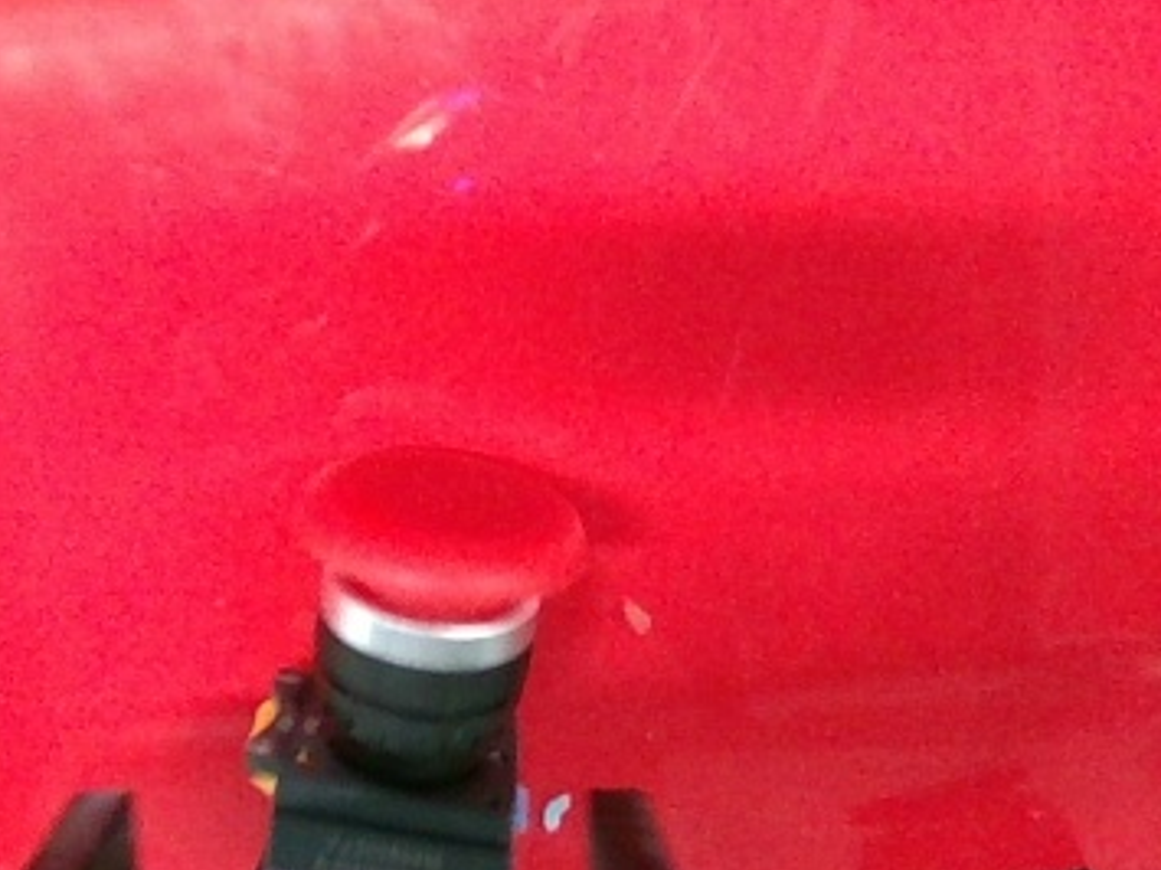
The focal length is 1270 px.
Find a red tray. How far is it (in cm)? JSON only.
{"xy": [848, 96], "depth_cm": 16.7}
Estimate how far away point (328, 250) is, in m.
0.176
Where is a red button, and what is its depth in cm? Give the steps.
Pixel: (443, 531)
Edge pixels: (305, 534), (583, 534)
Span in pixels = 583 - 305 = 278 px
Physical span ~ 3.9 cm
Depth = focal length * physical span / span in pixels = 1270 * 3.9 / 278 = 17.8 cm
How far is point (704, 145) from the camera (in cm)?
17.0
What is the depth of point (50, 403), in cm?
18.5
